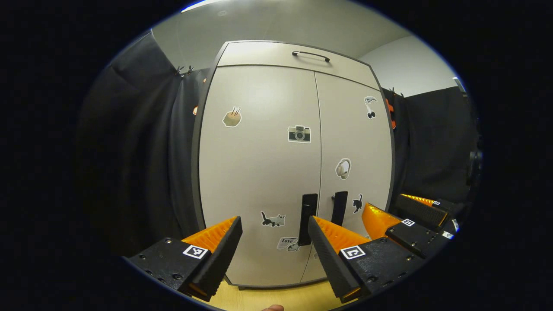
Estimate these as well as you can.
Could you estimate how far the shoe cabinet located at (298, 54) is from the camera in millimetres?
about 282 millimeters

For the surface at (170, 188) and the surface at (230, 134), whose distance to the camera is larger?
the surface at (170, 188)

Depth estimate for the surface at (198, 81), please. In millimetres, please.
about 671 millimeters

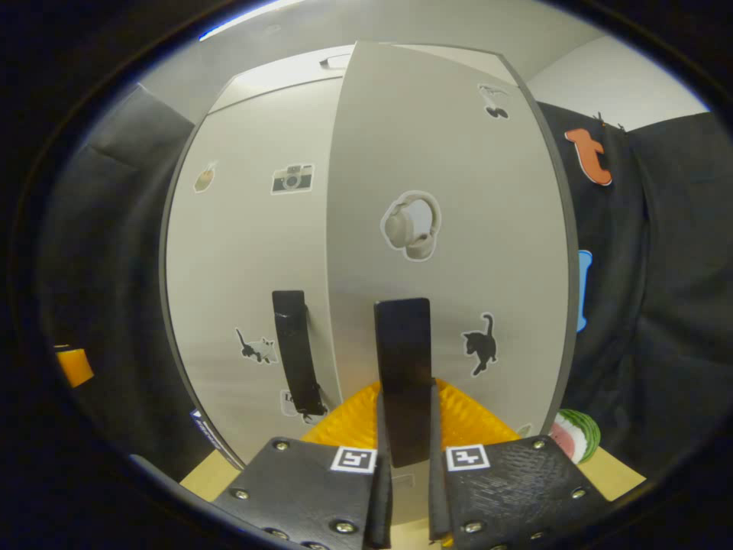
Could you estimate how far the watermelon slice located at (573, 435) is from the camera in millimetres?
about 280 millimeters

Depth estimate for the surface at (580, 218), please. In millimetres, please.
about 480 millimeters

